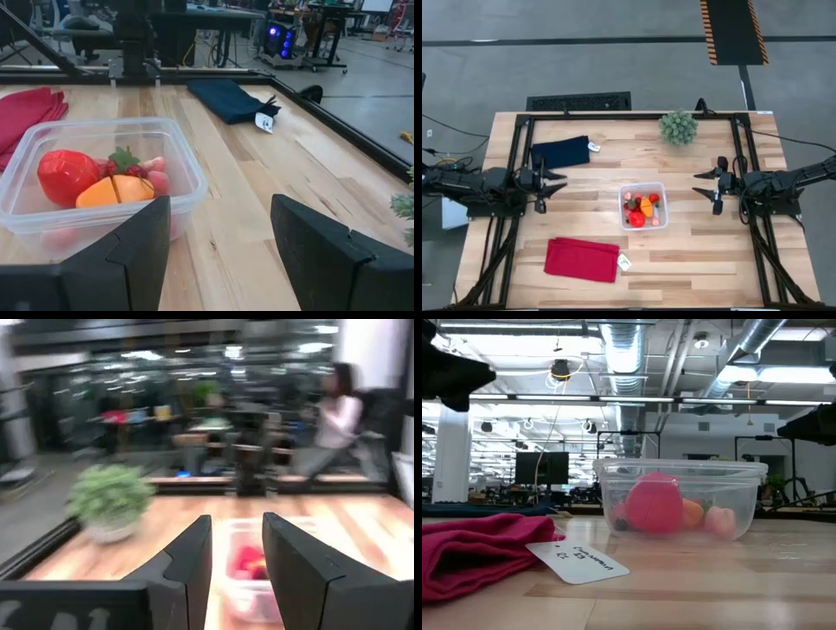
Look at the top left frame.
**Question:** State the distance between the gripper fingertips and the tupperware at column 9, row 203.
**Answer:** approx. 18.6 cm

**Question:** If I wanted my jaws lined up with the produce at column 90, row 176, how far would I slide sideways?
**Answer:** 12.0 cm left

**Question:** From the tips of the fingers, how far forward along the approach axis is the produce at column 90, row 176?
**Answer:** approx. 17.0 cm

